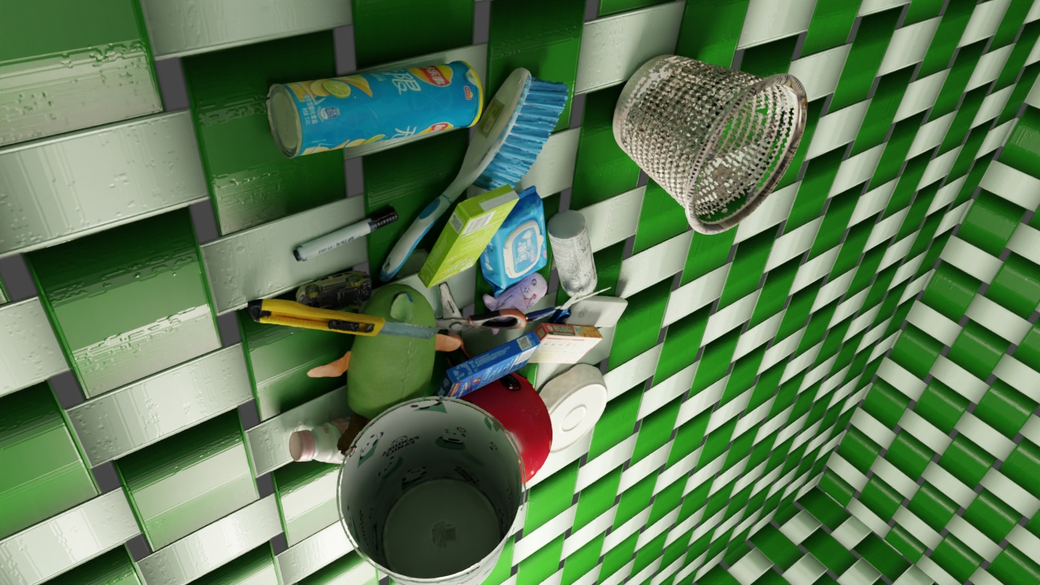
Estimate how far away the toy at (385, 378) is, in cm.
97.6
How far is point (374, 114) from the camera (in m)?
0.721
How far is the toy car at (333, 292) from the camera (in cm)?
88.1
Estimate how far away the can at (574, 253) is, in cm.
112.7
